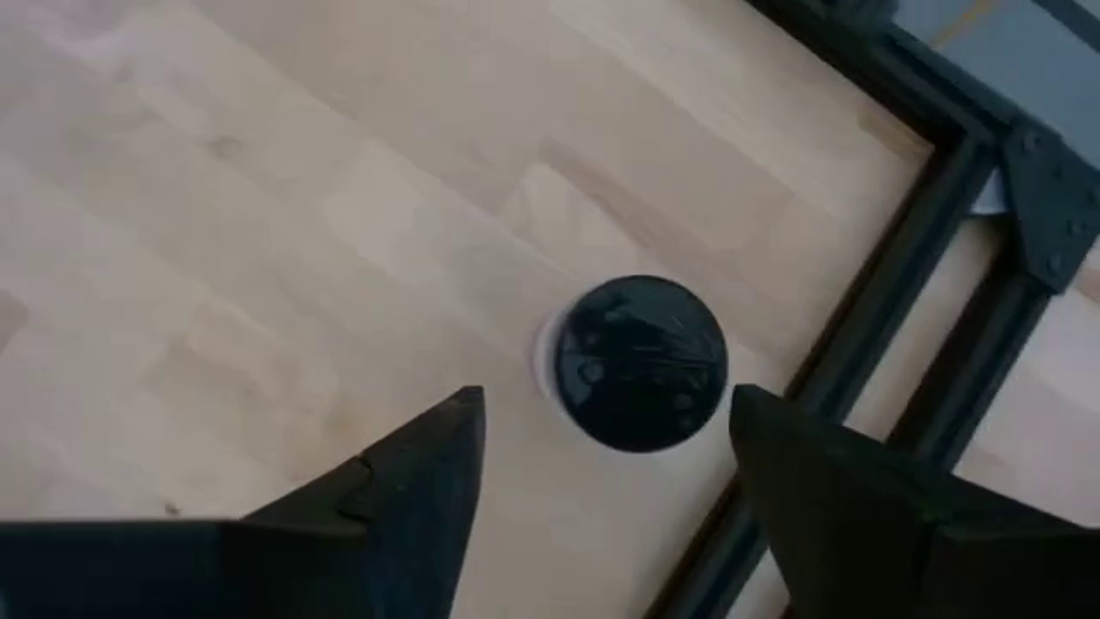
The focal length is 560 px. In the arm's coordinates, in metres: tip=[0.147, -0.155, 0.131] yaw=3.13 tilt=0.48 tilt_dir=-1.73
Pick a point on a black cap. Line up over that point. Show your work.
Black cap: pixel (640, 365)
Going straight down, the gripper lands at: (585, 401)
Error right in the picture ~ 0.014 m
Error up in the picture ~ 0.008 m
Picture right, in the arm's axes = (cos(yaw), sin(yaw)) = (cos(3.13), sin(3.13)) = (-1.000, 0.012)
Picture up, in the arm's axes = (-sin(yaw), cos(yaw)) = (-0.012, -1.000)
Move = error right * picture right + error up * picture up = 0.014 * (-1.000, 0.012) + 0.008 * (-0.012, -1.000) = (-0.014, -0.008) m
New position = tip + move = (0.147, -0.155) + (-0.014, -0.008) = (0.133, -0.163) m
Length of the move = sqrt((-0.014)**2 + (-0.008)**2) = 0.016 m
Lined up already (within 0.02 m)? 0.016 < 0.02, so yes
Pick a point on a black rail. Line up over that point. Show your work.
Black rail: pixel (894, 294)
Going straight down, the gripper lands at: (585, 401)
Error right in the picture ~ 0.156 m
Error up in the picture ~ 0.044 m
Picture right, in the arm's axes = (cos(yaw), sin(yaw)) = (cos(3.13), sin(3.13)) = (-1.000, 0.012)
Picture up, in the arm's axes = (-sin(yaw), cos(yaw)) = (-0.012, -1.000)
Move = error right * picture right + error up * picture up = 0.156 * (-1.000, 0.012) + 0.044 * (-0.012, -1.000) = (-0.157, -0.042) m
New position = tip + move = (0.147, -0.155) + (-0.157, -0.042) = (-0.010, -0.197) m
Length of the move = sqrt((-0.157)**2 + (-0.042)**2) = 0.163 m
Lined up already (within 0.02 m)? 0.163 >= 0.02, so no
